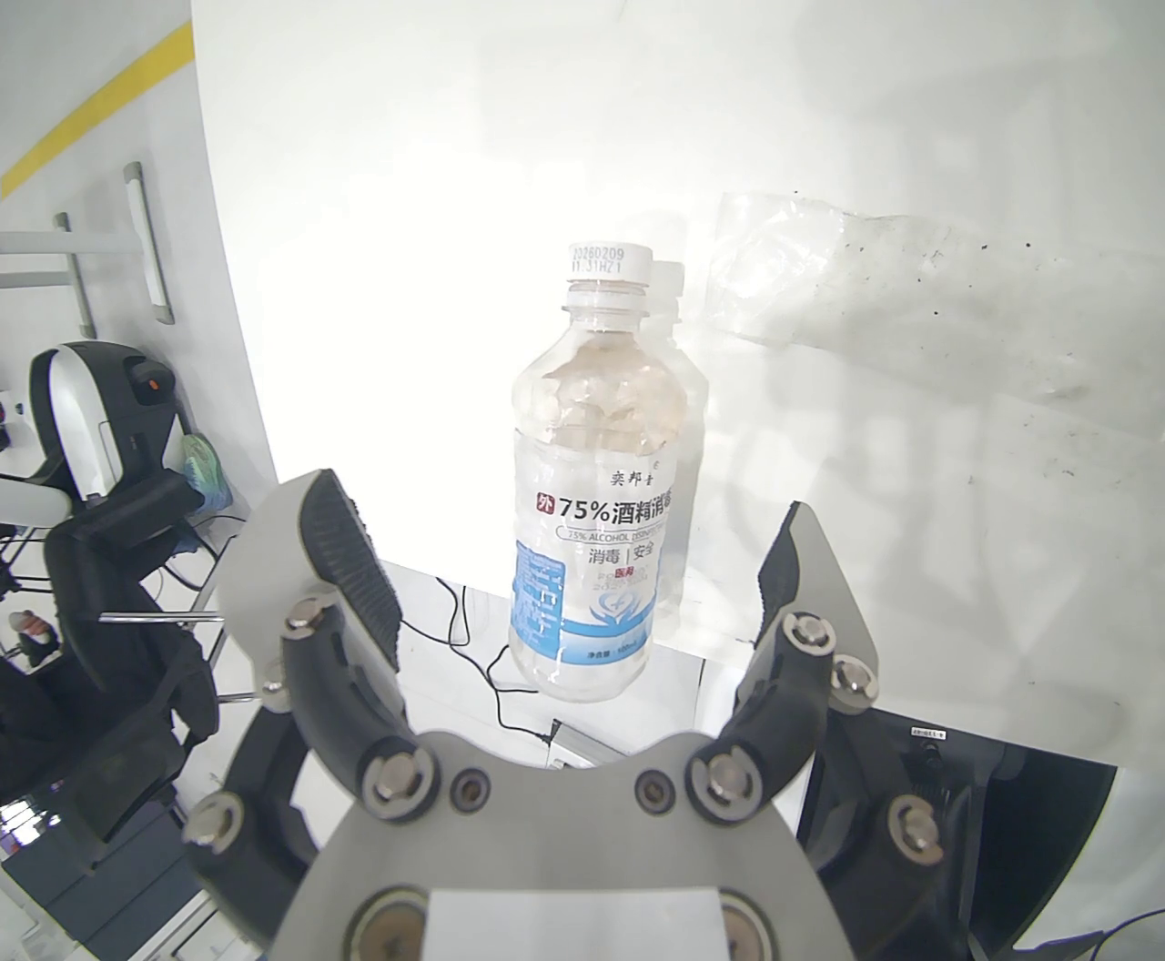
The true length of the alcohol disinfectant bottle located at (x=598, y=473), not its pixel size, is 0.18 metres.
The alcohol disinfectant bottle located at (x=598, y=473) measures 0.06 metres across.
